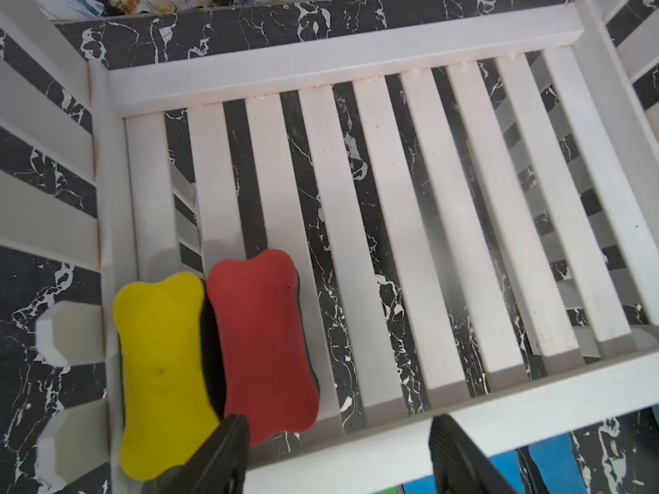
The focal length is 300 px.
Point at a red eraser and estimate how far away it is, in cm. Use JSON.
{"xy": [263, 342], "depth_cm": 12.1}
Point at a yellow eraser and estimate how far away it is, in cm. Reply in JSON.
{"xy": [162, 370], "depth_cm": 11.7}
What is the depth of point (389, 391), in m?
0.138
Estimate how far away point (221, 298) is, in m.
0.125
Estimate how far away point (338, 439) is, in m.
0.131
